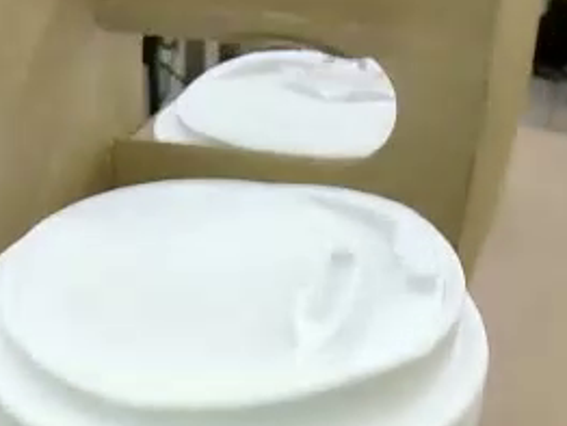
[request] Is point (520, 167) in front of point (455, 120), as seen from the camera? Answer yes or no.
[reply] No
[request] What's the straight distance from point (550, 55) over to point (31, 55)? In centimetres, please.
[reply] 478 cm
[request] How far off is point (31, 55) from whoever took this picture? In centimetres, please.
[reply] 15 cm
